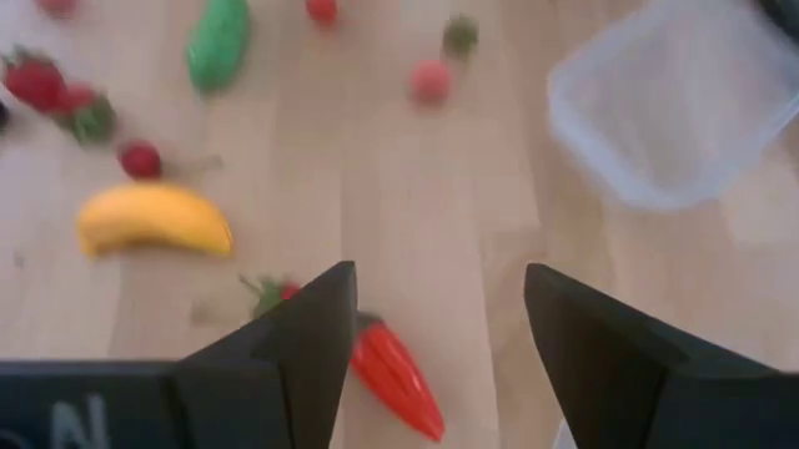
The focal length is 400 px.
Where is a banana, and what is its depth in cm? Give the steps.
Pixel: (142, 212)
Edges: (154, 182), (154, 242)
Size in the image = 242 − 182 = 60 px
True size ≈ 3.7 cm
Distance from the camera = focal length × true size / size in the image = 400 × 3.7 / 60 = 24.7 cm
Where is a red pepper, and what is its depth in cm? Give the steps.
Pixel: (383, 363)
Edges: (377, 396), (413, 363)
Size in the image = √((413 − 377)² + (396 − 363)²) = 49 px
True size ≈ 2.7 cm
Distance from the camera = focal length × true size / size in the image = 400 × 2.7 / 49 = 22.0 cm
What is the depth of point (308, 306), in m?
0.076
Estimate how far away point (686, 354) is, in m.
0.061
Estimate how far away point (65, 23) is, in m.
0.316
